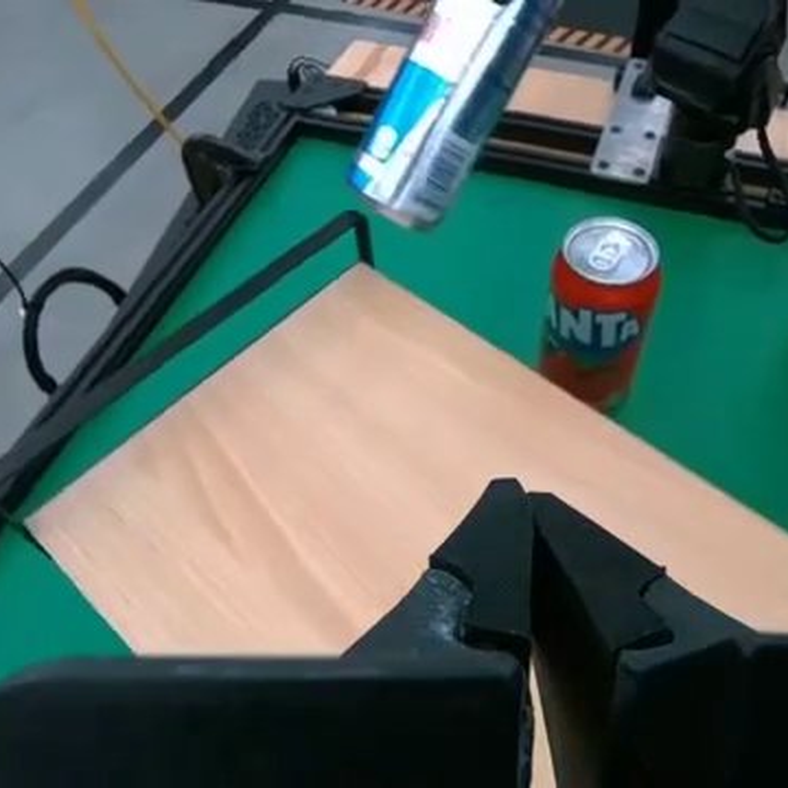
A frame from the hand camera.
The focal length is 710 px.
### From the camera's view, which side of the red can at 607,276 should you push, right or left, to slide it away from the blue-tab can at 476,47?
left

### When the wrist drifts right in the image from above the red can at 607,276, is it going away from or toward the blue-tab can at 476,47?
away from

